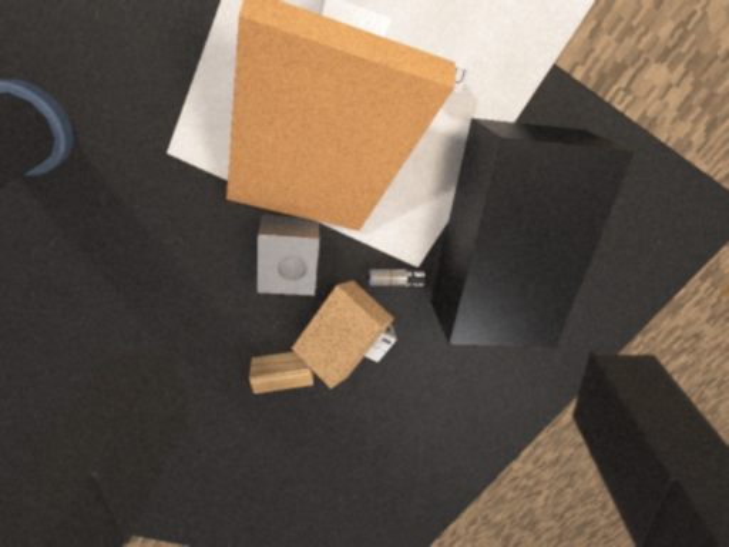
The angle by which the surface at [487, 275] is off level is 0°.
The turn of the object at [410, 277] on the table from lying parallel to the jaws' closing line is 5°.
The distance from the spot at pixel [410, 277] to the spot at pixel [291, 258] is 156 mm.
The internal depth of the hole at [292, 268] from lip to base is 9 mm.
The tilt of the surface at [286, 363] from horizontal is 90°.
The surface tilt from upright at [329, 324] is 52°.
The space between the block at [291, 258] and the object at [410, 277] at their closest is 69 mm.
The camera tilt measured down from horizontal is 60°.
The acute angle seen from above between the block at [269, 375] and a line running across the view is 6°.
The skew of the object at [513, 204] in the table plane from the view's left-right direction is 83°.
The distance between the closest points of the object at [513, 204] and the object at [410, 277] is 19 mm.
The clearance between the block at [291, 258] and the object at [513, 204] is 159 mm.
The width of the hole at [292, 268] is 33 mm.
